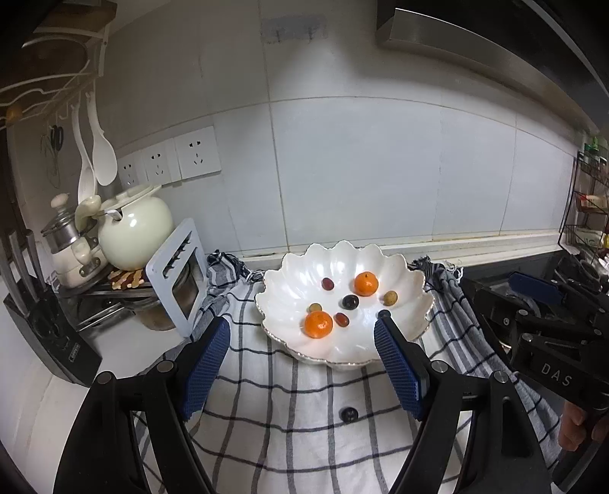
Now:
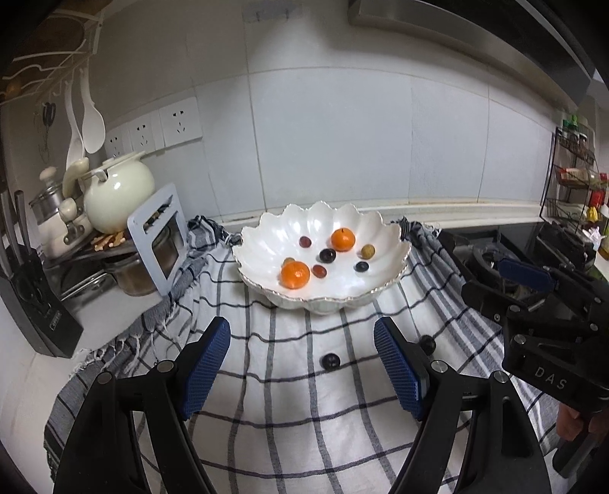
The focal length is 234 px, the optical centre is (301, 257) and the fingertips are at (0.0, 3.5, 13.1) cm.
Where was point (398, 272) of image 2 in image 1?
[420, 328]
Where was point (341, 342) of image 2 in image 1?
[360, 396]
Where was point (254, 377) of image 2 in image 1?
[277, 428]
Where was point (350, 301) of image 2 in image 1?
[372, 360]
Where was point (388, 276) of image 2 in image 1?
[410, 328]
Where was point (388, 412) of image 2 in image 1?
[397, 460]
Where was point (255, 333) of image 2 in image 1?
[278, 384]
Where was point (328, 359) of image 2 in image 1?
[347, 413]
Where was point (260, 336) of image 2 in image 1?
[283, 387]
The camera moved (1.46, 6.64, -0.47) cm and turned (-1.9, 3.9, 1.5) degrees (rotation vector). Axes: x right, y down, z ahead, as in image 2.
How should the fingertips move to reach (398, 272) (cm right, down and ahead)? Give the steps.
In image 1: (420, 328)
Lens distortion: too large to triangulate
Depth ≈ 30.4 cm
Right of the camera ≈ 13.4 cm
Down from the camera ≈ 2.0 cm
Offset = (right, down, depth) - fingertips = (13.4, 2.0, 30.4) - (0.0, 3.5, 13.1) = (13.4, -1.5, 17.3) cm
Between the fingers? no
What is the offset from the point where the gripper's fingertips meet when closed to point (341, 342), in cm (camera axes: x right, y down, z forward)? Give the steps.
In image 1: (360, 396)
Lens distortion: too large to triangulate
Depth ≈ 28.7 cm
Right of the camera ≈ 5.1 cm
Down from the camera ≈ 11.0 cm
Offset = (right, down, depth) - fingertips = (5.1, 11.0, 28.7) - (0.0, 3.5, 13.1) = (5.1, 7.5, 15.6) cm
Between the fingers? no
